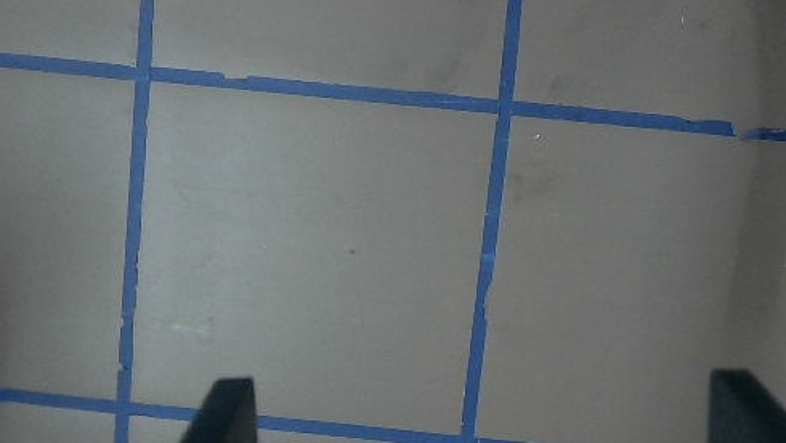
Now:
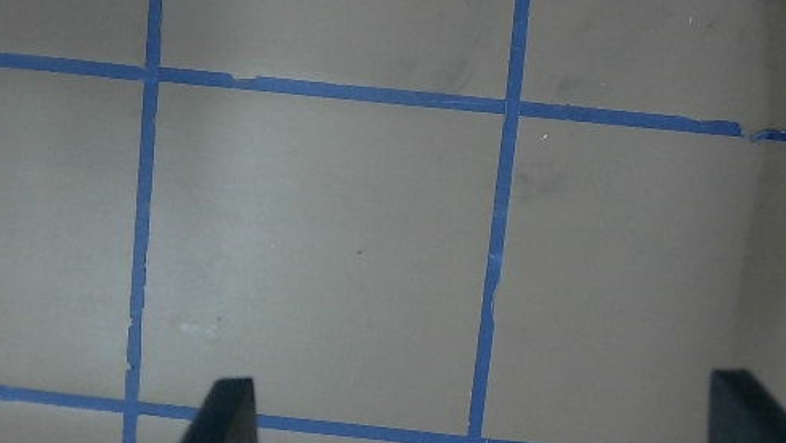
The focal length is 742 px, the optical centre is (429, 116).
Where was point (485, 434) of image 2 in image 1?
[478, 433]
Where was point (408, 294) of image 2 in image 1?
[401, 294]
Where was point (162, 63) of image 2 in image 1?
[154, 63]
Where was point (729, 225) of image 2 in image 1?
[721, 224]
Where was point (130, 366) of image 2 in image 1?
[122, 367]
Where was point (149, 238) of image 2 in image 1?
[141, 238]
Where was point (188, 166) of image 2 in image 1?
[180, 166]
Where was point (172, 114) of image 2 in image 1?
[164, 114]
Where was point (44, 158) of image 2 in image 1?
[34, 158]
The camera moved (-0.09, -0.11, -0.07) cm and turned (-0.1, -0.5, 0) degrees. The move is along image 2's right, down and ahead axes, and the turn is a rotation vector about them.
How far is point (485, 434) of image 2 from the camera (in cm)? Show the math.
In image 1: (478, 433)
Lens distortion: small
Corrected for the turn = (478, 433) rotated by (0.1, 0.5, 0) degrees = (484, 432)
Disparity in y = 432 - 434 = -2 px, too small to triangulate
Depth ≈ 52.6 cm
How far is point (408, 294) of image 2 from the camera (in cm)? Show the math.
In image 1: (401, 294)
Lens distortion: small
Corrected for the turn = (401, 294) rotated by (0.1, 0.5, 0) degrees = (407, 293)
Disparity in x = 407 - 408 = -1 px, too small to triangulate
Depth ≈ 51.6 cm
